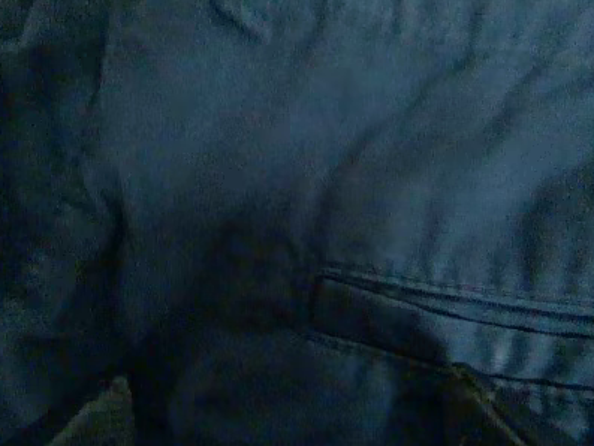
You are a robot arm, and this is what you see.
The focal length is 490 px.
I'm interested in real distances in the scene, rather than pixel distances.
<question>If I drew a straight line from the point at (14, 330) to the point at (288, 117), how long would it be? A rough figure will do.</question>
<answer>8 cm.</answer>
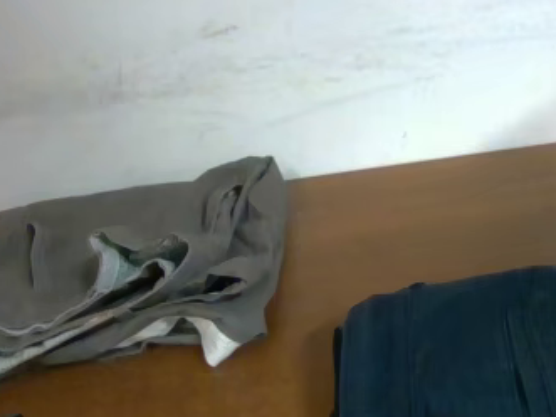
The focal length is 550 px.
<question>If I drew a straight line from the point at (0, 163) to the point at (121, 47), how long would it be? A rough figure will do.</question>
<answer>19 cm.</answer>
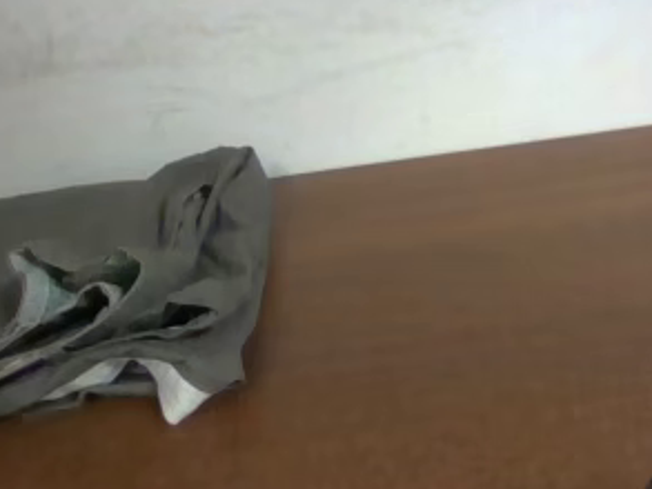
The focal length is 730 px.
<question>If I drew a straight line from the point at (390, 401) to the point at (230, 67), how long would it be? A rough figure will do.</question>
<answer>32 cm.</answer>
